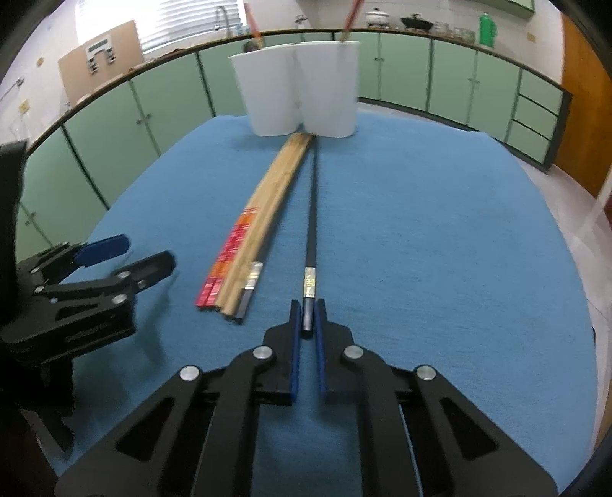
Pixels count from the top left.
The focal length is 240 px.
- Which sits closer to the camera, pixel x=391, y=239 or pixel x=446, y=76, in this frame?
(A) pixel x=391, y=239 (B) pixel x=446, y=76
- (A)
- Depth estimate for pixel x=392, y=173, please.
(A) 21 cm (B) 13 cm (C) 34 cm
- (A)
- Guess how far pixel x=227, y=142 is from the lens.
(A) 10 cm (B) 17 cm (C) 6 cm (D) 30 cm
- (D)
